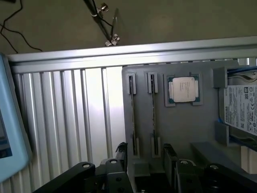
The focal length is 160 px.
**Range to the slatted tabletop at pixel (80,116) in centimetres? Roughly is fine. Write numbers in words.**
Thirty centimetres.

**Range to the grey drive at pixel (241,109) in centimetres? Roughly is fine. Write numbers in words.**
Twenty-one centimetres.

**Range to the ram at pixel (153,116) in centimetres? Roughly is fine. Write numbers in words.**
Twenty-eight centimetres.

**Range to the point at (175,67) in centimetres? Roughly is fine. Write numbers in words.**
Twenty-eight centimetres.

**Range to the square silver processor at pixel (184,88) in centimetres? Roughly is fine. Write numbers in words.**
Twenty-seven centimetres.

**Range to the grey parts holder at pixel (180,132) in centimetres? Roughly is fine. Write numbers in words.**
Twenty-eight centimetres.

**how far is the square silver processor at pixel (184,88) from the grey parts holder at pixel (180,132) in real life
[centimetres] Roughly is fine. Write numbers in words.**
Eight centimetres.

